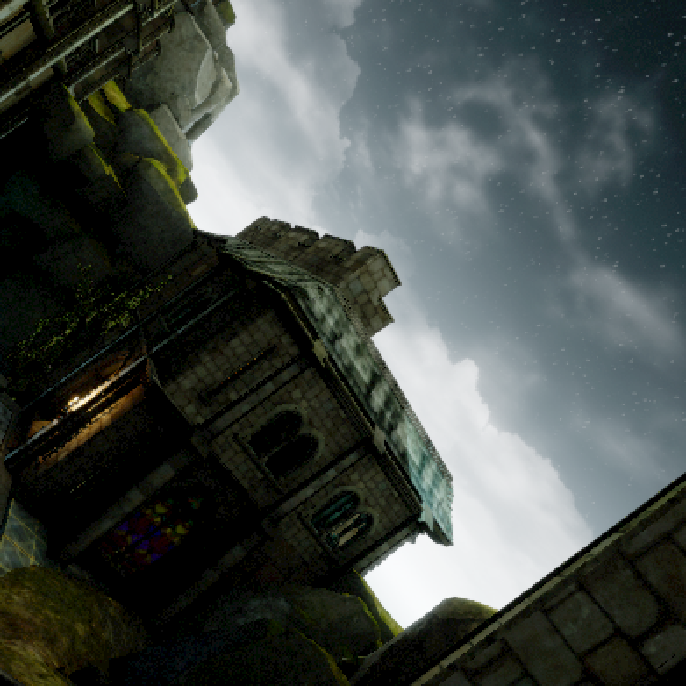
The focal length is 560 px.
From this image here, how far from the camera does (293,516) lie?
706 inches

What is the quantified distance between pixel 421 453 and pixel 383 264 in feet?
22.9

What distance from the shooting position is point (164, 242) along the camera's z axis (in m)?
26.3

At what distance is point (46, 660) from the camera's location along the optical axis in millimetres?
9647

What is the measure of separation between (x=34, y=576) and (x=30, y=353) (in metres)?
12.2

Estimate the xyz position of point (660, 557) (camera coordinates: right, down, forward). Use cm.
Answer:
(224, 156, 431)

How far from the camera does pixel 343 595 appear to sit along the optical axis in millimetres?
16928

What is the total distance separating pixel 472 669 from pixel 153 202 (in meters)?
25.9

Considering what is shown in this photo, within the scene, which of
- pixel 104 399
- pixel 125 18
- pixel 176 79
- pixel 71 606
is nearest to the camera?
pixel 71 606

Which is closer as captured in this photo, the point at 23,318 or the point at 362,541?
the point at 362,541

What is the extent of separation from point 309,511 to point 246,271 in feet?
26.3

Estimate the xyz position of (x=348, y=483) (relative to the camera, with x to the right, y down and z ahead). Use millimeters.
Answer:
(64, 4671, 18390)

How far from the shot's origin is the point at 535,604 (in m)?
4.22

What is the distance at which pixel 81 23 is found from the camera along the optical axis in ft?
44.3

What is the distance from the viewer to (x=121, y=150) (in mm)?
26723

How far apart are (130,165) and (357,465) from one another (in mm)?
18196

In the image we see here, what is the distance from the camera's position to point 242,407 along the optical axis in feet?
53.0

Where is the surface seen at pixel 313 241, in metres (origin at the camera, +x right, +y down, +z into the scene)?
(-1.41, -4.12, 23.61)

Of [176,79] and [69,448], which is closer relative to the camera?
[69,448]

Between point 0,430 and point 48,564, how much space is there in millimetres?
5494

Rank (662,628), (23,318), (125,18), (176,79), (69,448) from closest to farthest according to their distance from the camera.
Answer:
(662,628) → (69,448) → (125,18) → (23,318) → (176,79)

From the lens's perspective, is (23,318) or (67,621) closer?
(67,621)

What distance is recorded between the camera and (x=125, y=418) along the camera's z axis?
15.2m
